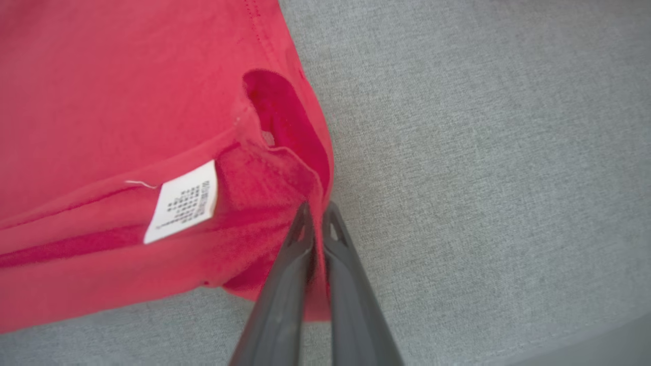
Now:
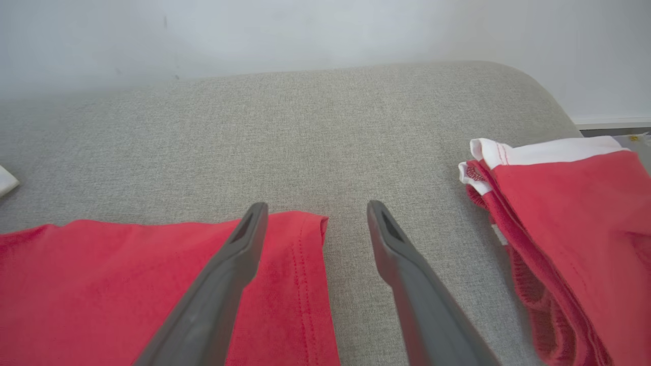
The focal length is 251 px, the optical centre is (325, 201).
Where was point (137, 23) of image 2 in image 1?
out of view
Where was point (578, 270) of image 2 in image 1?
out of view
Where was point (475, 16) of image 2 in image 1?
out of view
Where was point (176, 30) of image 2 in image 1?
out of view
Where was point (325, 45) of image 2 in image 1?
out of view
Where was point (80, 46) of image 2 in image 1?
out of view
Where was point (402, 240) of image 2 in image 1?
on the gripper
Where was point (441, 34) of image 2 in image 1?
out of view
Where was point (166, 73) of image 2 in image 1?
out of view
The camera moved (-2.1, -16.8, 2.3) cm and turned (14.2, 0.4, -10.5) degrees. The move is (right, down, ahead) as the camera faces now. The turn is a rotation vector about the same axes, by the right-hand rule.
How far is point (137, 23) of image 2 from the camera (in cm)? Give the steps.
Match in image 1: out of view, so can't triangulate
Estimated depth ≈ 34.2 cm
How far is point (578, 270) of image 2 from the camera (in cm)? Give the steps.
Match in image 1: out of view, so can't triangulate
Estimated depth ≈ 12.2 cm
